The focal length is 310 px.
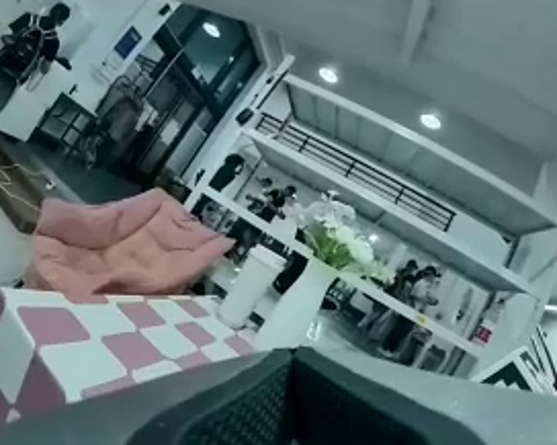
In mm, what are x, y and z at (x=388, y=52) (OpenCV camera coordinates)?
(922, -1422, 2289)

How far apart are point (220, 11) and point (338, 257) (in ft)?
10.650

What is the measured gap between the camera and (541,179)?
197.8 cm

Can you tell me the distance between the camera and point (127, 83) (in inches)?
170.41

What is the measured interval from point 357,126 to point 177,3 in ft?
14.273

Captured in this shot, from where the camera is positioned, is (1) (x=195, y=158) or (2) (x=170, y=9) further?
(1) (x=195, y=158)

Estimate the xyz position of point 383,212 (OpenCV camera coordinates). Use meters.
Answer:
(0.621, -0.056, 1.767)

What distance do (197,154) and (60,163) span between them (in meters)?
3.581

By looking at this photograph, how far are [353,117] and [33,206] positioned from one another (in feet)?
8.573

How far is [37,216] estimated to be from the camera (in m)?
2.149

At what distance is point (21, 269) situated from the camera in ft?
5.346

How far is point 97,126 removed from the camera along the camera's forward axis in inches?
164.87

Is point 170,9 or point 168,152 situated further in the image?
point 168,152

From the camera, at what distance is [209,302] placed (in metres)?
0.765

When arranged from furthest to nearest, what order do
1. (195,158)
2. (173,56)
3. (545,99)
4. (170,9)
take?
(195,158)
(173,56)
(170,9)
(545,99)

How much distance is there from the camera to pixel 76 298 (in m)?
0.401

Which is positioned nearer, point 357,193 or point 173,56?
point 357,193

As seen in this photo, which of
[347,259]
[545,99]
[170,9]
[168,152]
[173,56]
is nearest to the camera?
[347,259]

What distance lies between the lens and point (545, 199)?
1.876m

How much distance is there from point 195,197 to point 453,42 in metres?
2.206

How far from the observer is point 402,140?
1728 mm

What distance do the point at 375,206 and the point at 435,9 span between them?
1523 mm

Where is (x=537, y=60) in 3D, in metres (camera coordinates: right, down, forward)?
(1.804, -1.096, 1.592)
